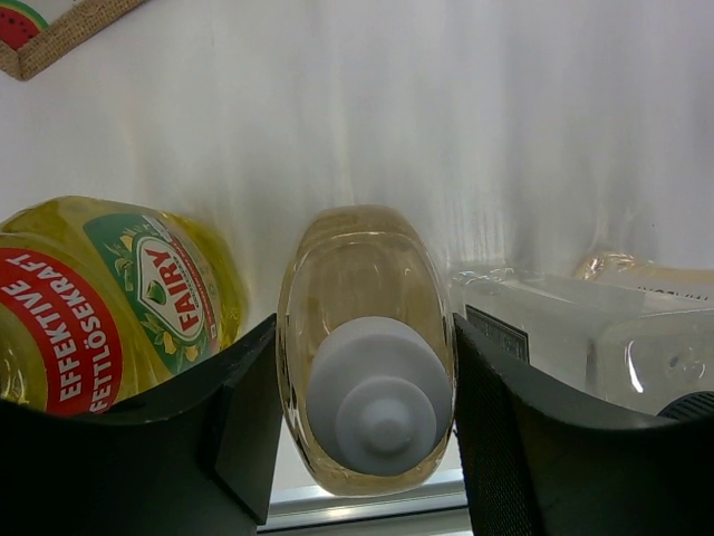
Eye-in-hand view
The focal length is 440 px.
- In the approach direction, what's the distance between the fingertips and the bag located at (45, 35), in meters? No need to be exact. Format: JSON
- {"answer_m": 0.16}
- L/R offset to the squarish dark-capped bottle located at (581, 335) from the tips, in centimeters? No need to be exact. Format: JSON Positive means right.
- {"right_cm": 6}
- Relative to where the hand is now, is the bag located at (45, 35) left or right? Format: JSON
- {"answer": "left"}
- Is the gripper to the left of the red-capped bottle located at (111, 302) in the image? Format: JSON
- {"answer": false}
